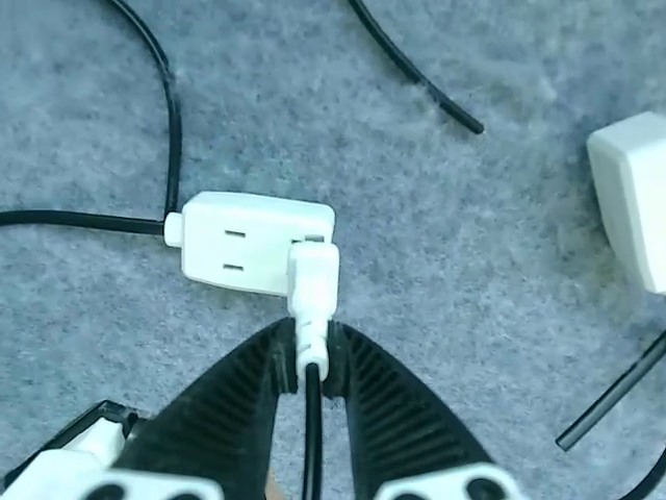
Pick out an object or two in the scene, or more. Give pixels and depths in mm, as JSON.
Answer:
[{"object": "outlet socket", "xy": [234, 240], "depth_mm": 152}, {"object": "white plug", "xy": [313, 282], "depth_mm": 130}]

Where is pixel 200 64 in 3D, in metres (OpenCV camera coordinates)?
(-0.046, -0.060, 0.151)

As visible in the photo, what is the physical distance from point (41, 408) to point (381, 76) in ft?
0.655

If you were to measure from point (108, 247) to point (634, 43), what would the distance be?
7.48 inches

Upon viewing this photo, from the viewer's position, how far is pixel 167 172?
165 mm

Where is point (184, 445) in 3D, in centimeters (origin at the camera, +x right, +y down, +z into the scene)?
(-2.9, 3.5, 8.4)

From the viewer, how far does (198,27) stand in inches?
5.82

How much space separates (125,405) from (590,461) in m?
0.199

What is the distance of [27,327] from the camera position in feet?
0.631

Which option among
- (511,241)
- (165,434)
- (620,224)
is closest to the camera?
(165,434)

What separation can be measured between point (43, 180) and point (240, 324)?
0.288 ft

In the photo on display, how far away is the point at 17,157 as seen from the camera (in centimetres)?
16.6

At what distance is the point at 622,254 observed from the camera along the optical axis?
15.2 cm

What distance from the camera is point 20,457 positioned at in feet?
0.709

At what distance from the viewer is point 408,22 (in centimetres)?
14.3

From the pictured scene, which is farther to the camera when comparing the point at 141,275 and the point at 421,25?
the point at 141,275

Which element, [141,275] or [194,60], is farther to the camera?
[141,275]

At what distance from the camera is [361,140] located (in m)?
0.156
